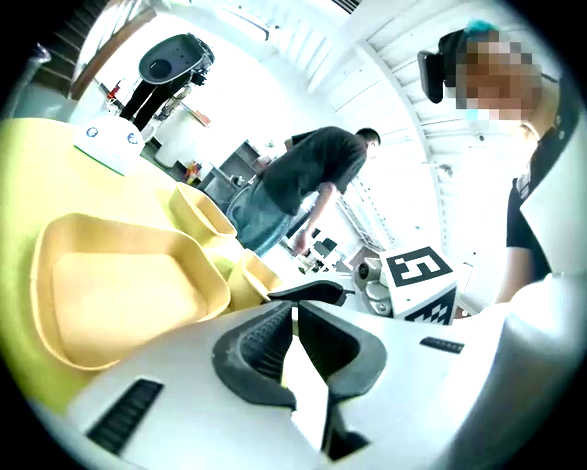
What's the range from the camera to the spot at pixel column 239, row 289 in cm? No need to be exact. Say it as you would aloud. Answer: Sixteen centimetres
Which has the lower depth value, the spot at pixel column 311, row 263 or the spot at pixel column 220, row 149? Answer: The spot at pixel column 220, row 149
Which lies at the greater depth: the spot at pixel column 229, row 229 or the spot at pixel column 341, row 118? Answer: The spot at pixel column 341, row 118
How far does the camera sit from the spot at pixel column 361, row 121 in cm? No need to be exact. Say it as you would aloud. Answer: One hundred seventy-seven centimetres
